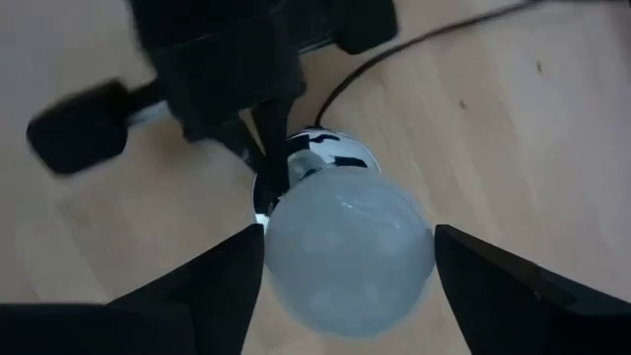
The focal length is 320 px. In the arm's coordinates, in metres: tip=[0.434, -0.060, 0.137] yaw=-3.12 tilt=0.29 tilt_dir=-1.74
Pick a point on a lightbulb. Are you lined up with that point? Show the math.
Lightbulb: pixel (347, 249)
Going straight down, the gripper lands at: (348, 234)
Gap right in the picture ≈ -0.001 m
Gap up in the picture ≈ -0.004 m
Picture right, in the arm's axes = (cos(yaw), sin(yaw)) = (cos(-3.12), sin(-3.12)) = (-1.000, -0.022)
Picture up, in the arm's axes = (-sin(yaw), cos(yaw)) = (0.022, -1.000)
Move = gap right * picture right + gap up * picture up = -0.001 * (-1.000, -0.022) + (-0.004) * (0.022, -1.000) = (0.001, 0.004) m
New position = tip + move = (0.434, -0.060) + (0.001, 0.004) = (0.435, -0.056) m
Distance to move = sqrt(0.001^2 + 0.004^2) = 0.004 m
Lined up (within 0.02 m)? 0.004 < 0.02, so yes
